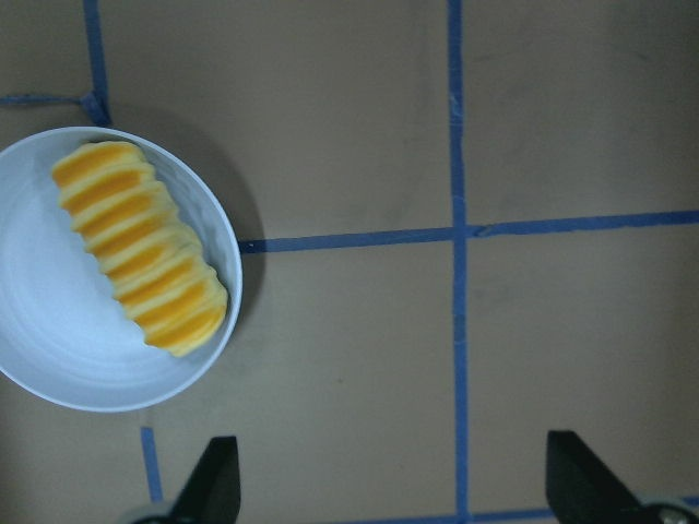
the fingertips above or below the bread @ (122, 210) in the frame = below
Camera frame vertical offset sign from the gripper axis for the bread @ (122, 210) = up
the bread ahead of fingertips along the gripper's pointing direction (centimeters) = 17
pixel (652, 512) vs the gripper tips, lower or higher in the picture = lower
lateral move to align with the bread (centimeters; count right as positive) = -16
